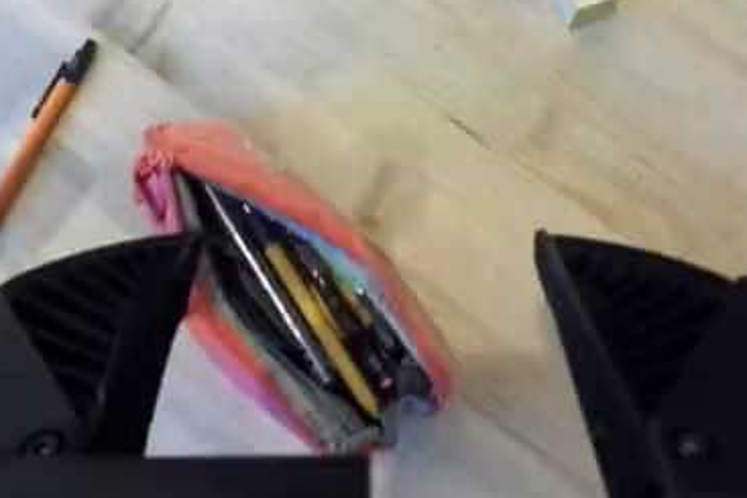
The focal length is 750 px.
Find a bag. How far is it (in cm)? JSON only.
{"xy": [304, 320], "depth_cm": 41.3}
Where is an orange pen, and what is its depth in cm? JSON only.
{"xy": [47, 112], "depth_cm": 48.8}
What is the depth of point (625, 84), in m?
0.468
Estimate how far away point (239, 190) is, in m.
0.380
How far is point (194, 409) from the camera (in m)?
0.446
